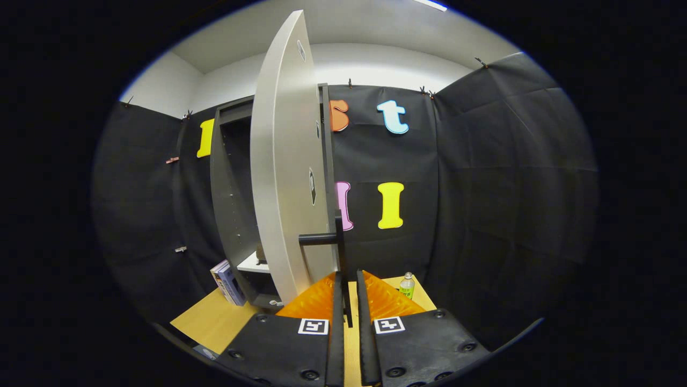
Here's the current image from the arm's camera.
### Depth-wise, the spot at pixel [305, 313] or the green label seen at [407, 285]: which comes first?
The spot at pixel [305, 313], I think.

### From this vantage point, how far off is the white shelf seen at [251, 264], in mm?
It's 502 mm away.

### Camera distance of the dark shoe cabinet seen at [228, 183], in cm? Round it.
49 cm, roughly.

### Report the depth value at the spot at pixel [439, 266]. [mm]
That's 933 mm.

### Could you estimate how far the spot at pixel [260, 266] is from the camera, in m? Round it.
The spot at pixel [260, 266] sits about 0.49 m away.

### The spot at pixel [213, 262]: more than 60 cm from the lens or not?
Yes

